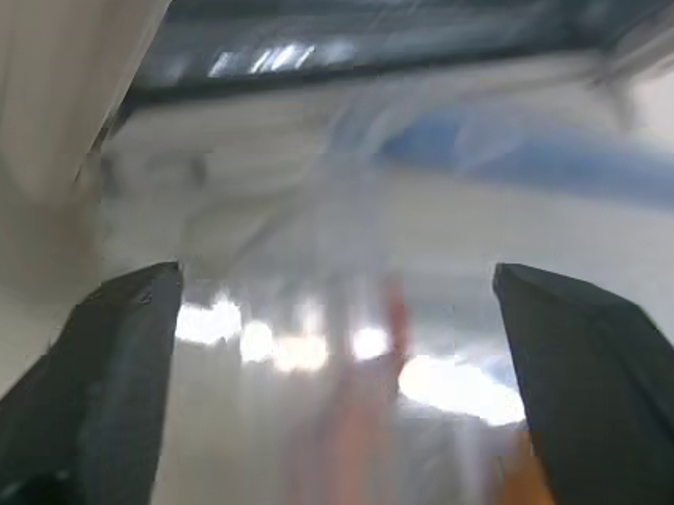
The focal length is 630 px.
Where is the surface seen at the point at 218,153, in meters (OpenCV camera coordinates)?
(-0.034, -0.028, 0.175)

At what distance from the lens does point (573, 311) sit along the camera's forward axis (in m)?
0.08

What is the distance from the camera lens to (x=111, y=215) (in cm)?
16.0

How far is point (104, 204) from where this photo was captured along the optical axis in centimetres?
16.0

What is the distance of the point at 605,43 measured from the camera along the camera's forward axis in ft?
0.83

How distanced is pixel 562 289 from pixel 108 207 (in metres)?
0.12

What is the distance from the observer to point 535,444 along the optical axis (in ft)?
0.28

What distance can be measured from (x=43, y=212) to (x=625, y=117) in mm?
225

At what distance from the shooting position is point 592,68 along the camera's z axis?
10.02 inches

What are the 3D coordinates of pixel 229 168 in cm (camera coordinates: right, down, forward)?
(-3.1, -2.4, 17.6)

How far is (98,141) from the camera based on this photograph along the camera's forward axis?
16.1 cm

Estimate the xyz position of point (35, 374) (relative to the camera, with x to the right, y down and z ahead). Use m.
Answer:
(-0.033, 0.013, 0.067)

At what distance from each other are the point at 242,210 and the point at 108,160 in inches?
1.54

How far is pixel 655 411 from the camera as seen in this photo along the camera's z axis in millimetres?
64

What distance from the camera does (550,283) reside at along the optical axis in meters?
0.09
